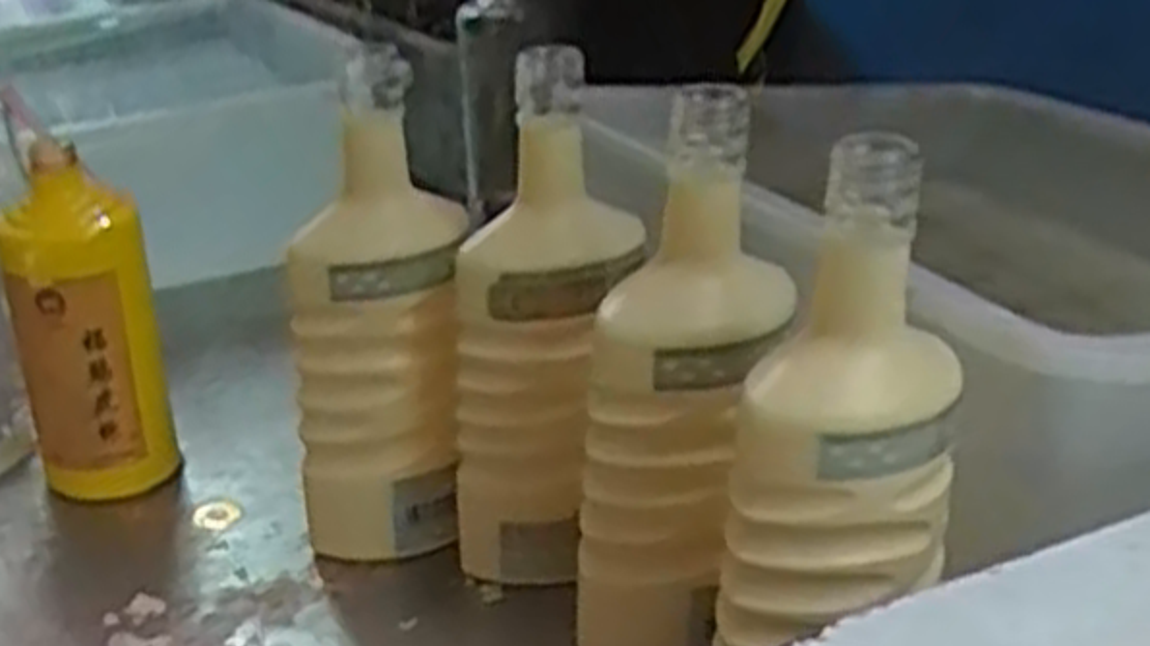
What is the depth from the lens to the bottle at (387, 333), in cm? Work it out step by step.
Edges: (384, 44), (362, 561)
Physical span across the view ~ 26.1 cm
Span in pixels = sqrt((384 - 362)**2 + (561 - 44)**2) = 517 px
Focal length ~ 1400 px
Depth = focal length * physical span / span in pixels = 1400 * 26.1 / 517 = 70.7 cm
